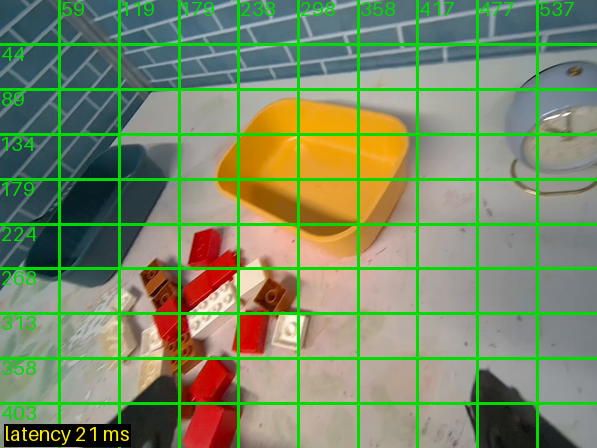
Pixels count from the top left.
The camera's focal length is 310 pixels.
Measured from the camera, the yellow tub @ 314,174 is 0.450 m away.
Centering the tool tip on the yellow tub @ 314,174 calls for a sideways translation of 0.002 m left.
